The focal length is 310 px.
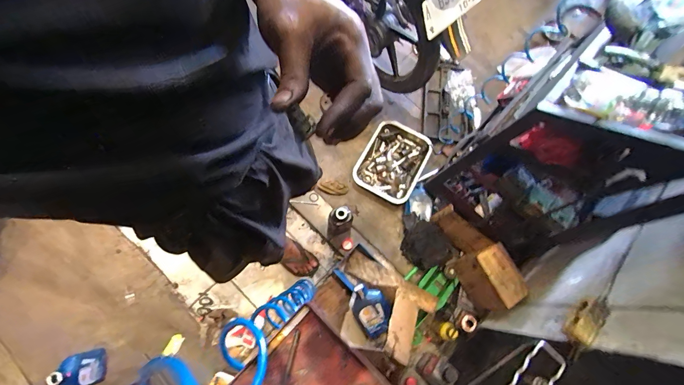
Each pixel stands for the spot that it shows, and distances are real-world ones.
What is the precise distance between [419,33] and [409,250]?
2.704 ft

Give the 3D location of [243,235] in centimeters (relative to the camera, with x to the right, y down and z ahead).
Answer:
(-13.5, 5.9, 42.7)

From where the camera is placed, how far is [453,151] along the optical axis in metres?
1.372

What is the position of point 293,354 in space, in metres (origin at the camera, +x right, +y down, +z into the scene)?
(-0.049, 0.165, 0.317)

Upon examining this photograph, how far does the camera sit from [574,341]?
710mm

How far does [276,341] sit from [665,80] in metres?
0.825

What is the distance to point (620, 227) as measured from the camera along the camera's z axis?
0.772 meters

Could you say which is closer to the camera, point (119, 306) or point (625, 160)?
point (625, 160)

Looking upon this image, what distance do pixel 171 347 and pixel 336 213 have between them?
778mm

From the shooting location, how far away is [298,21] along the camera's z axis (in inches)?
8.24

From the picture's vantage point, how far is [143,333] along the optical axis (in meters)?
1.177

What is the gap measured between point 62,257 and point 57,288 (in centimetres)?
11.7

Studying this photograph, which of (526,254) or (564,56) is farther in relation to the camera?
(526,254)

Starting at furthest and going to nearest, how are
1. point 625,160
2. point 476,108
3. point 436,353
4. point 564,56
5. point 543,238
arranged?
point 476,108, point 436,353, point 543,238, point 564,56, point 625,160

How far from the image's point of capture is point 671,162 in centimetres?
56.4

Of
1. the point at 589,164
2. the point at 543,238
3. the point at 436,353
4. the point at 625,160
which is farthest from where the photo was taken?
the point at 436,353

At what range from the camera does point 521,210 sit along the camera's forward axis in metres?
1.032

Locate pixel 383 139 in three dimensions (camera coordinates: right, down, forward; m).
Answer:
(0.188, -0.242, 1.424)

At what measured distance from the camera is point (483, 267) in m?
1.008

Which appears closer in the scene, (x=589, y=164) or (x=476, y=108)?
(x=589, y=164)

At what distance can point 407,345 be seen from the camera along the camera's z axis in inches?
38.89

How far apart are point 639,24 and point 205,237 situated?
1.032 meters

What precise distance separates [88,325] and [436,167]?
5.026ft
